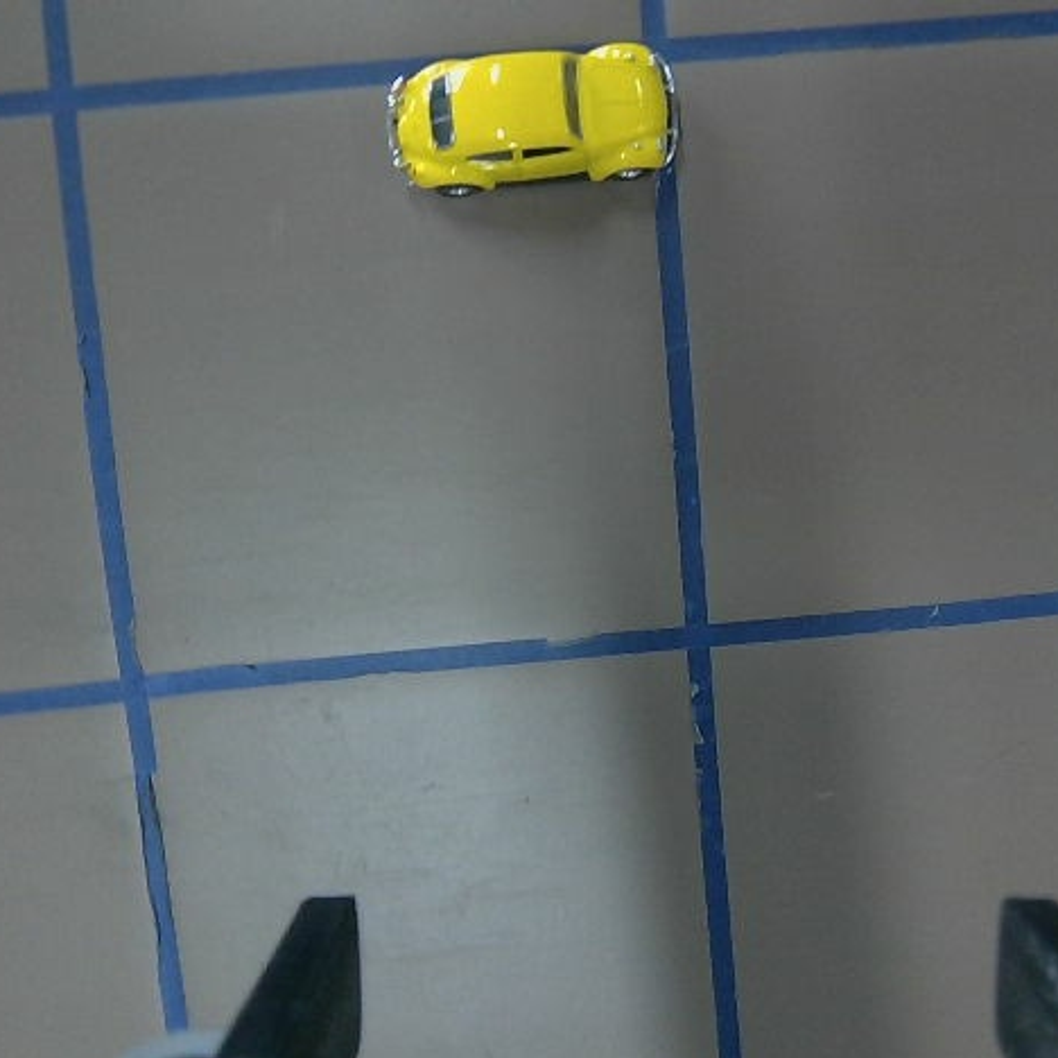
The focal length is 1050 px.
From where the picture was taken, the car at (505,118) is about 39.3 centimetres away.
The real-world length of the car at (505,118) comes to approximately 11.3 centimetres.
